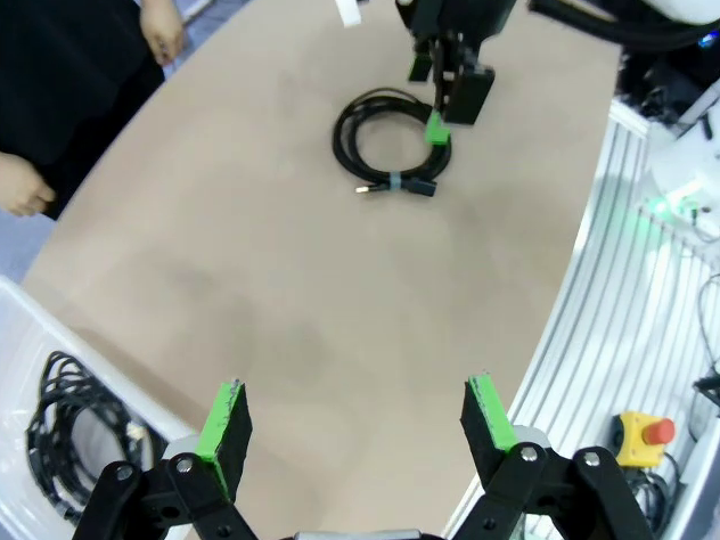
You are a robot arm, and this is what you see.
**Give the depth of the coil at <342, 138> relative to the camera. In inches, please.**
19.1 inches

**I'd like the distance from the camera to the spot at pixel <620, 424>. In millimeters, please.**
510 millimeters

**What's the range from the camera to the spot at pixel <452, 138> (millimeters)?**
491 millimeters

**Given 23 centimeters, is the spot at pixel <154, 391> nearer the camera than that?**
nope

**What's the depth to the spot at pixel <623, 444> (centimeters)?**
47.1 centimeters

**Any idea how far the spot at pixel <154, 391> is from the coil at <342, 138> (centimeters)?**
36.5 centimeters

